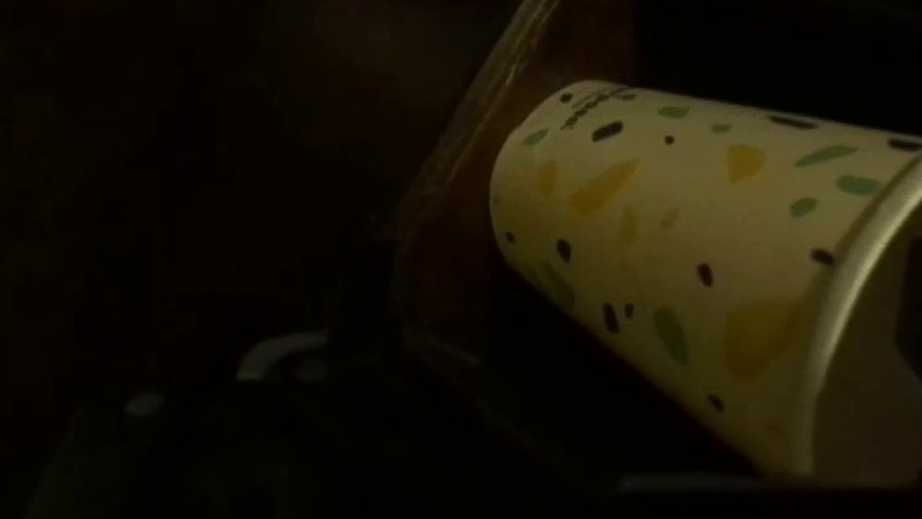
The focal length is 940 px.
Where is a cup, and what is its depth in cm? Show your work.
Location: (705, 219)
Opposite edges: (733, 447), (782, 114)
Size in the image = √((782 - 733)² + (447 - 114)²) = 337 px
Actual size ≈ 6.8 cm
Depth = focal length × actual size / size in the image = 940 × 6.8 / 337 = 19.0 cm
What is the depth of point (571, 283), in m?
0.222
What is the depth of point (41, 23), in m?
0.176
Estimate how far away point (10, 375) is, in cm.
19.2
